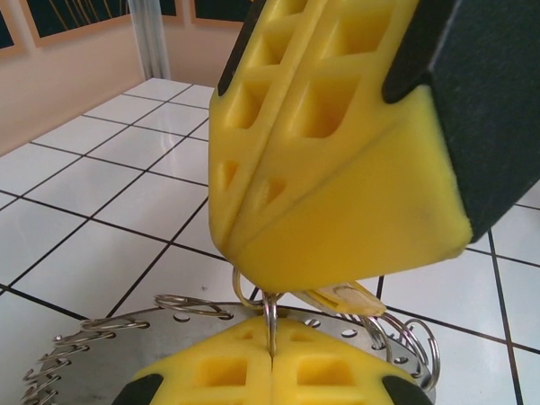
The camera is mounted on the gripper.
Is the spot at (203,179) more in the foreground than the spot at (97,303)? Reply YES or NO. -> NO.
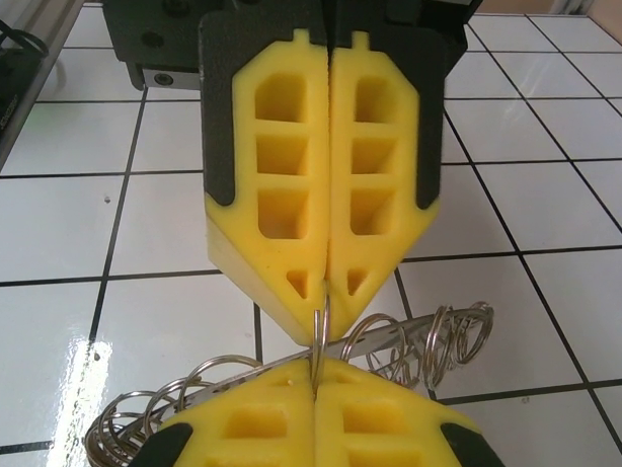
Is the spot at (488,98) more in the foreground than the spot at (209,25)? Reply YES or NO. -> NO.
